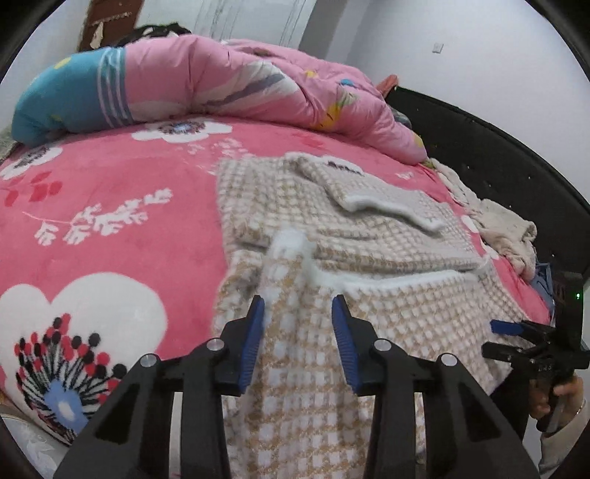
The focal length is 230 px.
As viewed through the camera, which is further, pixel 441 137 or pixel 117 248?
pixel 441 137

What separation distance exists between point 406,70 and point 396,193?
65.18 inches

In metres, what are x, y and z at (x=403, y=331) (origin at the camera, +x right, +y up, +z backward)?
(0.091, -0.070, -0.163)

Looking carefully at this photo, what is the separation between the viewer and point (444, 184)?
71.4cm

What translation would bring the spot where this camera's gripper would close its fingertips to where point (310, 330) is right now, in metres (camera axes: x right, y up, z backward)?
(0.011, -0.020, -0.012)

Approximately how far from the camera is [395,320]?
0.553 feet

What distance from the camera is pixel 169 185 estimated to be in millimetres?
247

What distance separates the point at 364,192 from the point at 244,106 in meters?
0.515

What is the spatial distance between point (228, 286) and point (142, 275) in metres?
0.076

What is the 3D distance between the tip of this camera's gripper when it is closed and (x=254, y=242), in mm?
67

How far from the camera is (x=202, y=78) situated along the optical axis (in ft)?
1.457

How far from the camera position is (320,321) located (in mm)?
150

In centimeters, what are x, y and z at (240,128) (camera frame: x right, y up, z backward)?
(-13.9, 30.7, -51.6)

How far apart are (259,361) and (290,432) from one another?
0.162ft

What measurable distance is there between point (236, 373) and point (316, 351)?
3.18 inches

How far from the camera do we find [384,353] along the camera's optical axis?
6.9 centimetres

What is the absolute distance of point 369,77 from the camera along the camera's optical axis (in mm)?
1630

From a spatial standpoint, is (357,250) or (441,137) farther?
(441,137)

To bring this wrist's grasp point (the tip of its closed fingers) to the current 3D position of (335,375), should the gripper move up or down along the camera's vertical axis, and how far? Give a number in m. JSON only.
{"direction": "down", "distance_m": 0.047}

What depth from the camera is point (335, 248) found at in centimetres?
19.7

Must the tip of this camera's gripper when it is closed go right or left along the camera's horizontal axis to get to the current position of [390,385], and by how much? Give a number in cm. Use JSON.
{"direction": "right", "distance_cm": 2.9}

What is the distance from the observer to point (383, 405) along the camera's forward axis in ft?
0.156

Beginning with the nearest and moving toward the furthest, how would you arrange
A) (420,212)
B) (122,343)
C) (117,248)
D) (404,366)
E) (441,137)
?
(404,366), (122,343), (117,248), (420,212), (441,137)

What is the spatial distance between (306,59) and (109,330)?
3.218ft

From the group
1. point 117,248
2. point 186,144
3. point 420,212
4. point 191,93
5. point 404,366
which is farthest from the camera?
point 191,93

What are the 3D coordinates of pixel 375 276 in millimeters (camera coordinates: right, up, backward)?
(75, -27, -199)

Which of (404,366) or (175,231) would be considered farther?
(175,231)
